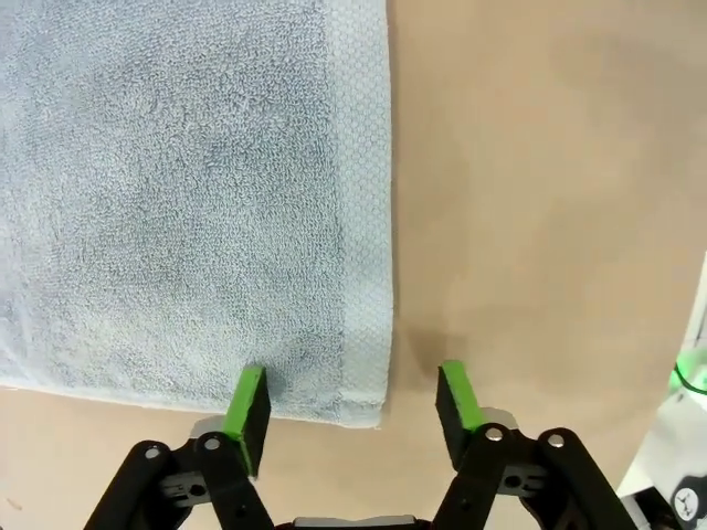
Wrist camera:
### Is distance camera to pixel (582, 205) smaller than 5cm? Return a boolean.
False

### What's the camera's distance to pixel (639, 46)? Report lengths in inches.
4.2in.

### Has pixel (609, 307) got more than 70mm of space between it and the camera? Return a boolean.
True

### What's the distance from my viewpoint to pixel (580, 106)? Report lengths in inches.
4.6in.

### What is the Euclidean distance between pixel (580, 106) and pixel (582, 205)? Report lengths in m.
0.037m.

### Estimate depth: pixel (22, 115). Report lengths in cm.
11.5cm.

